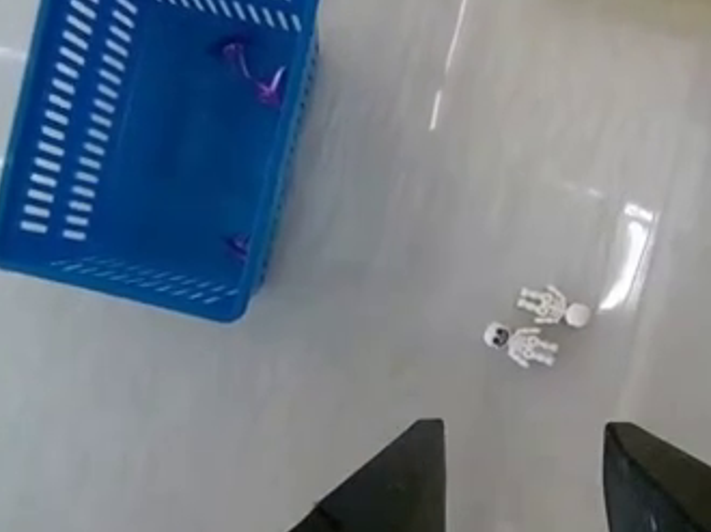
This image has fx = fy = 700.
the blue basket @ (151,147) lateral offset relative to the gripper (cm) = left by 16.4
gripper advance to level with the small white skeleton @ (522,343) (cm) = 21.6
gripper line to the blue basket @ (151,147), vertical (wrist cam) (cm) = up by 2.3
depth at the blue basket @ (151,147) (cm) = 34.0
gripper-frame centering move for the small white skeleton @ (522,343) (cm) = right by 1.7 / down by 6.5
